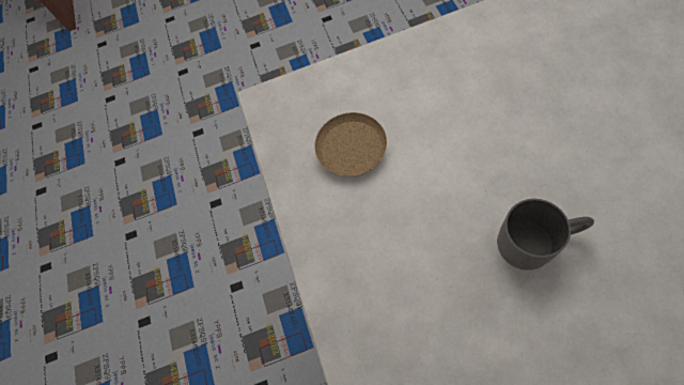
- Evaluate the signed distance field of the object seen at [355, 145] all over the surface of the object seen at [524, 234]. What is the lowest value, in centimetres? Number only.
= 19
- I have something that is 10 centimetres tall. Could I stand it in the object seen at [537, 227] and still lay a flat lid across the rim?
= no
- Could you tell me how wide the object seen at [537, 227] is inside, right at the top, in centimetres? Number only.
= 7
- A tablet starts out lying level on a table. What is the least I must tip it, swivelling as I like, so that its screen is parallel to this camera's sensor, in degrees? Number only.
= 25
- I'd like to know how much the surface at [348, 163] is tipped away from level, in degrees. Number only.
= 0
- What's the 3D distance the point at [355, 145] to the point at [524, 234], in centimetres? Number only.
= 28
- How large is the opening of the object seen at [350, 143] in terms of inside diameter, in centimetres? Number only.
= 11
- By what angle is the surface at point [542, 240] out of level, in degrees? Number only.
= 0
